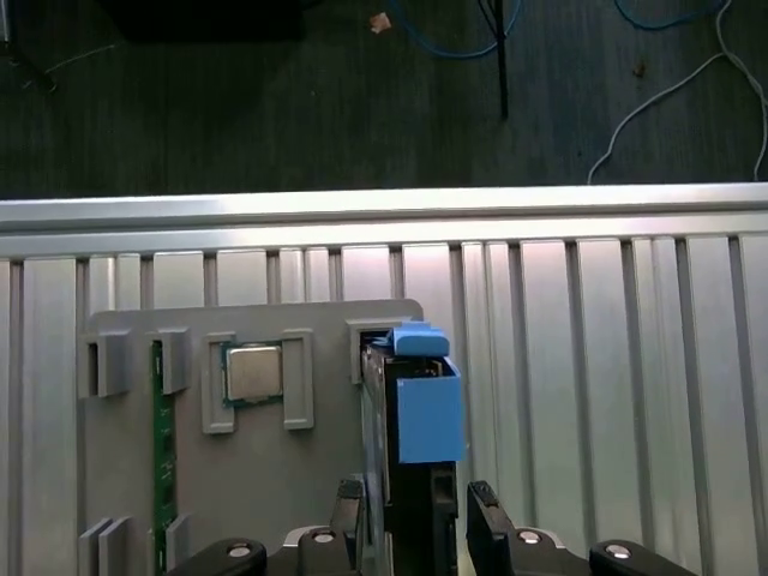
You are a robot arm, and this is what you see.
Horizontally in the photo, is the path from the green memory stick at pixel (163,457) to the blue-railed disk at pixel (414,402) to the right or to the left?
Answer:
right
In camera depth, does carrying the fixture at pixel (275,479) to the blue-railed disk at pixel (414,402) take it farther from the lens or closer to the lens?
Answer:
closer
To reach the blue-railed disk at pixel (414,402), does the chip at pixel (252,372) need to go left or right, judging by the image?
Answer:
right
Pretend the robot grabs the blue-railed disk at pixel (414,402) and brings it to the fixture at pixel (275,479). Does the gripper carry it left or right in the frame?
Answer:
left
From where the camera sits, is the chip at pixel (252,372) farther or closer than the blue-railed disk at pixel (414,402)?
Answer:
farther
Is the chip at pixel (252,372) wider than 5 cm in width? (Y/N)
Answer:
N.
